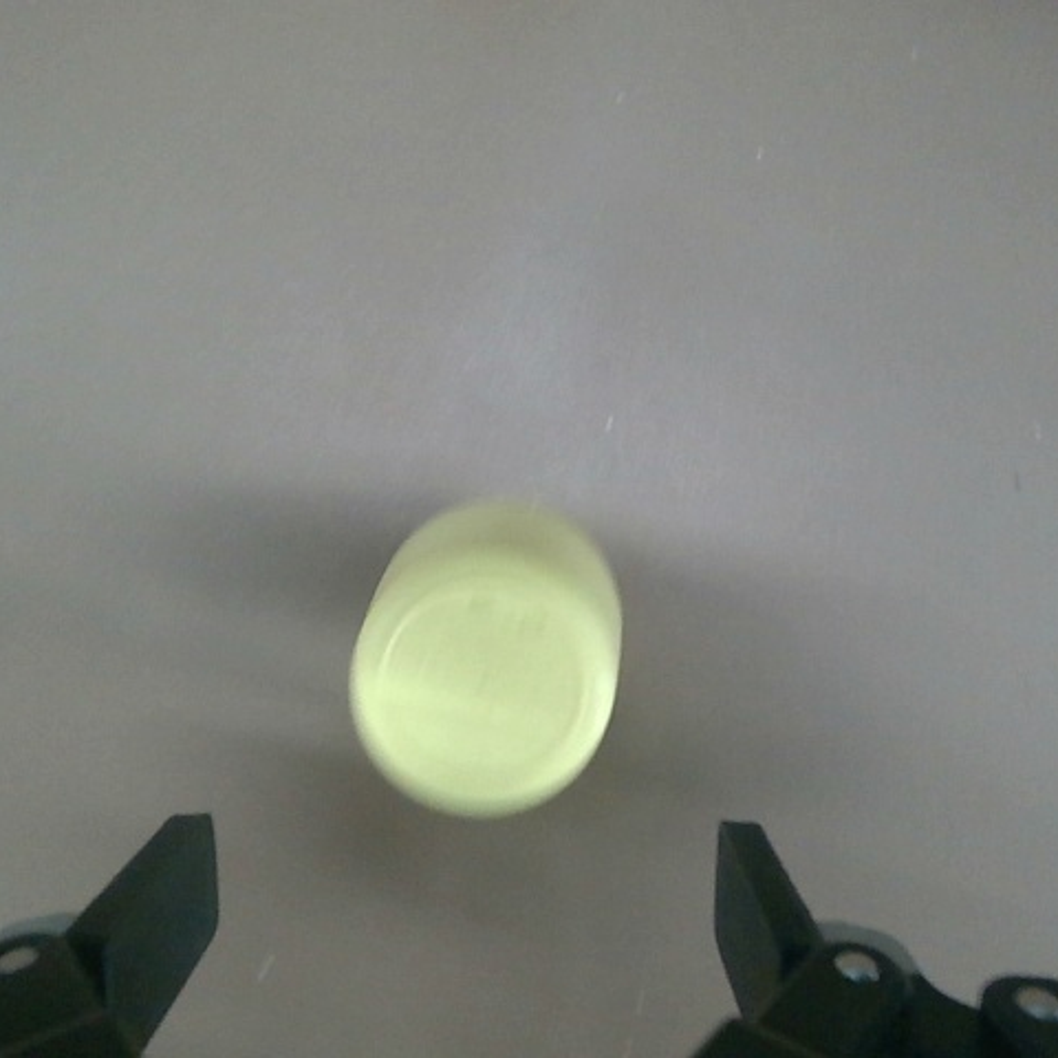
Check whether the cup measures more than 8 centimeters from side to side. Format: JSON
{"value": false}
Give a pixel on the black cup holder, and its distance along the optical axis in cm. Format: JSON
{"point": null, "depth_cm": null}
